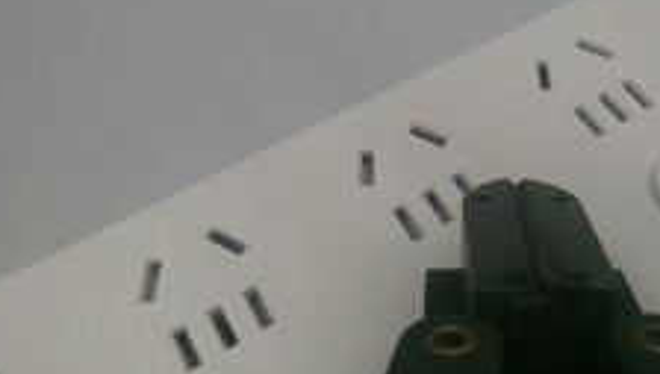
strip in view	yes
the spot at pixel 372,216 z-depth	116 millimetres
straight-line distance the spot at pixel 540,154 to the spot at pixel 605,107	18 millimetres
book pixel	no book in view
